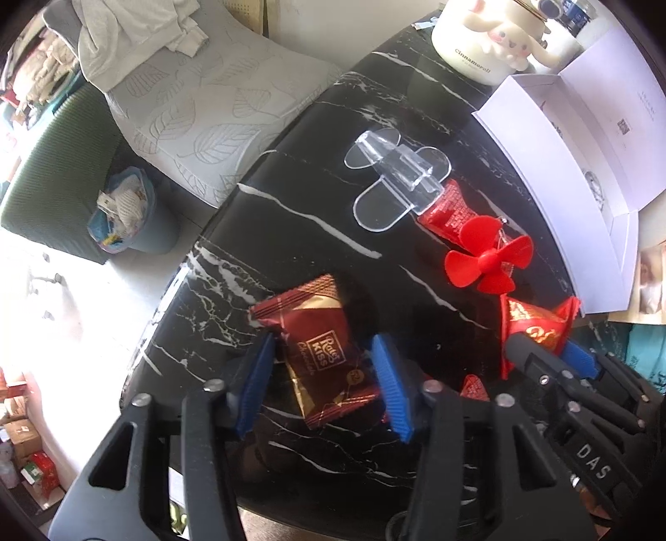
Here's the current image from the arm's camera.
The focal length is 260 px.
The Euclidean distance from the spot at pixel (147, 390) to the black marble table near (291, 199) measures 0.14 metres.
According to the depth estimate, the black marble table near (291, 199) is 0.14 metres from the camera.
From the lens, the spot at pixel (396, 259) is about 0.14 metres away.
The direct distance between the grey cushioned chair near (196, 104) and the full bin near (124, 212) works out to 0.36 metres.
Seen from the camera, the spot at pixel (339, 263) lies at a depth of 0.13 metres.
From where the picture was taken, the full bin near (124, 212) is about 0.53 metres away.
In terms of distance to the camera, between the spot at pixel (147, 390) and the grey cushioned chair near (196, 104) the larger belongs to the grey cushioned chair near (196, 104).
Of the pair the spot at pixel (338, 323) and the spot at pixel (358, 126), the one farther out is the spot at pixel (358, 126).
